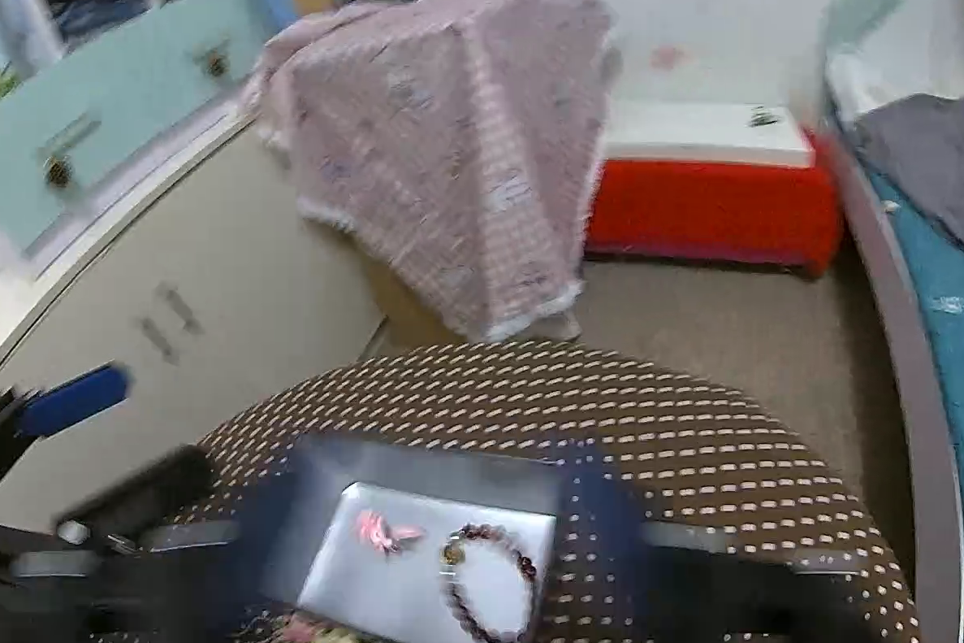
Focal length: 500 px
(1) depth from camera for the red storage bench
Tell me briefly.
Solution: The camera is 42.1 in from the red storage bench.
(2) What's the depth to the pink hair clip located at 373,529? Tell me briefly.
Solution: Around 10.6 in.
